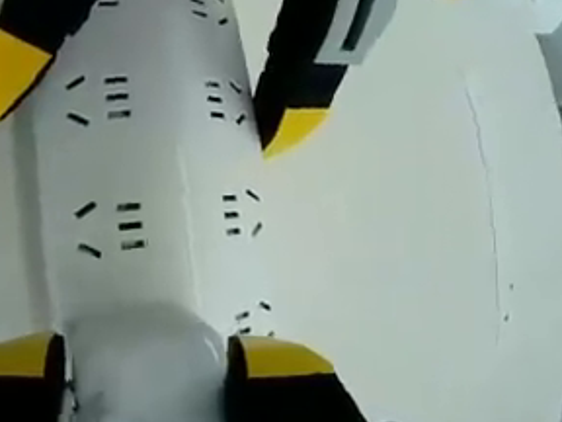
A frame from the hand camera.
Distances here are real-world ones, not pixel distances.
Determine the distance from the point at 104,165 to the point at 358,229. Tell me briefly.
Around 6.2 inches.
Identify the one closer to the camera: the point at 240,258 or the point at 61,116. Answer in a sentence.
The point at 61,116 is the nearer one.
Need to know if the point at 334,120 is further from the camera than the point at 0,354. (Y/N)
Y
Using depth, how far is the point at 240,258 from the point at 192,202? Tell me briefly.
Straight line: 1.2 inches.
